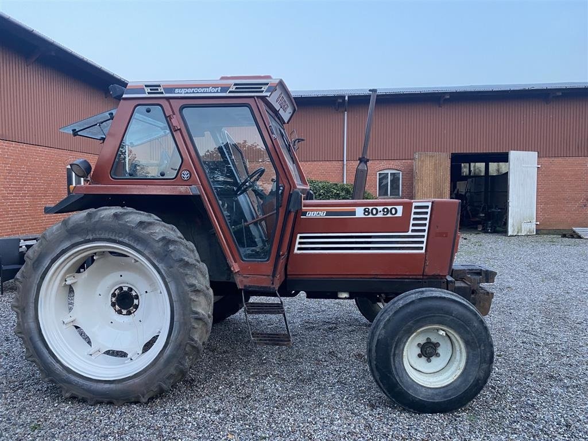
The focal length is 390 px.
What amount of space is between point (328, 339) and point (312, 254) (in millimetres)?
1368

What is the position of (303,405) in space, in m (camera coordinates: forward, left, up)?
(2.89, -0.07, -1.36)

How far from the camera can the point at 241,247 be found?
126 inches

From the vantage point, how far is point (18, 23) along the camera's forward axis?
28.8 feet

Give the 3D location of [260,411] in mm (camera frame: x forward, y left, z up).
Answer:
(2797, 240, -1364)

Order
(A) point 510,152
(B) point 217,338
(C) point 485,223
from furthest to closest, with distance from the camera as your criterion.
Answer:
1. (C) point 485,223
2. (A) point 510,152
3. (B) point 217,338

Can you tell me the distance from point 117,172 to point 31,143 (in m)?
9.01

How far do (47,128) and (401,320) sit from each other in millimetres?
11428

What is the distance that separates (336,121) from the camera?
15219mm

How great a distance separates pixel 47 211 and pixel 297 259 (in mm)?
2123

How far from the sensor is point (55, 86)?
10930mm

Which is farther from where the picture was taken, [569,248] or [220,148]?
[569,248]

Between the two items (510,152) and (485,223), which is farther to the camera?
(485,223)

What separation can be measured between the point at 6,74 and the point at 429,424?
1126cm

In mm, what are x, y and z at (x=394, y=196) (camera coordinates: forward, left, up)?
(15320, -3921, 933)

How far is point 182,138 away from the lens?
311 centimetres

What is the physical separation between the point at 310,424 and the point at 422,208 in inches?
73.5

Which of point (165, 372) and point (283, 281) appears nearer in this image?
point (165, 372)

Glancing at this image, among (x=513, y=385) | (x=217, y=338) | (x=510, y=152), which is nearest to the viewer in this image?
(x=513, y=385)

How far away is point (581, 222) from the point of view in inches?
595

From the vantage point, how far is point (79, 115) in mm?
11836

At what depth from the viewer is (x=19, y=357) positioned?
3.65m

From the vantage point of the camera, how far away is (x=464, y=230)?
17047 millimetres
